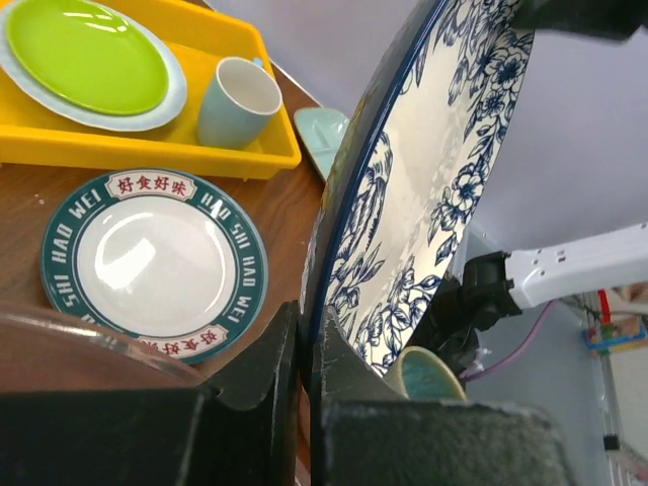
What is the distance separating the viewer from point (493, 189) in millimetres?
779

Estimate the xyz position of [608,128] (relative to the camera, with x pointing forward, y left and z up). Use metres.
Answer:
(0.637, -0.453, 0.193)

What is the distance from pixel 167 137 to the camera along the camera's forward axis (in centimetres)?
48.0

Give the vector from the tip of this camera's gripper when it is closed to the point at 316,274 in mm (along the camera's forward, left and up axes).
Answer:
(-45, -4, 17)

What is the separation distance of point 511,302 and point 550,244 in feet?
1.284

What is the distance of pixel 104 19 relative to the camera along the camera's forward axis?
0.447 metres

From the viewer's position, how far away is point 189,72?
54.6cm

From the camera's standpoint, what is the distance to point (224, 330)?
38.3 cm

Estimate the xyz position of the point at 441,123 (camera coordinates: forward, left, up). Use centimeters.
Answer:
(17.3, -4.9, 5.4)

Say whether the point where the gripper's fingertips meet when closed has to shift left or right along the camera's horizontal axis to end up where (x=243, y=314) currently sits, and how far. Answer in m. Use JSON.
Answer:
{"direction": "left", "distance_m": 0.080}

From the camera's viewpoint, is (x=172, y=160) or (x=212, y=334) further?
(x=172, y=160)

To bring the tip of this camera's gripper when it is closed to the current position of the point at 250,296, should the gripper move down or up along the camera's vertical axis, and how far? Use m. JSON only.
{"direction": "down", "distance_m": 0.028}

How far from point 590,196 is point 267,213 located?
0.602 m

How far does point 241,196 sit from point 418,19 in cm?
43.8

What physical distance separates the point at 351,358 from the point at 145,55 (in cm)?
50.5

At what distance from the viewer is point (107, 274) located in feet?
1.153

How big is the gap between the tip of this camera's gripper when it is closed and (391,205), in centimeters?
5.6

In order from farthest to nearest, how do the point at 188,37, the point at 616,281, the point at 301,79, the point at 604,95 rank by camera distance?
the point at 301,79 → the point at 604,95 → the point at 188,37 → the point at 616,281

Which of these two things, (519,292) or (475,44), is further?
(519,292)

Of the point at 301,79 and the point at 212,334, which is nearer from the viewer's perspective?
the point at 212,334

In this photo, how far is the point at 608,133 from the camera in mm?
643

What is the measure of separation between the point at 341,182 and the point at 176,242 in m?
0.346

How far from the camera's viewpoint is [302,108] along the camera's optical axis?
625 mm

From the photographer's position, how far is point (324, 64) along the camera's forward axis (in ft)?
2.346

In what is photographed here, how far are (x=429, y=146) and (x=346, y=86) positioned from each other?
0.611 metres

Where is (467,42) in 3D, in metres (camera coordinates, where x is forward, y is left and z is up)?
(0.159, -0.055, 0.083)

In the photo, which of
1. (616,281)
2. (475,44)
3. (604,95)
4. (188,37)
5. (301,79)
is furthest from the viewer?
(301,79)
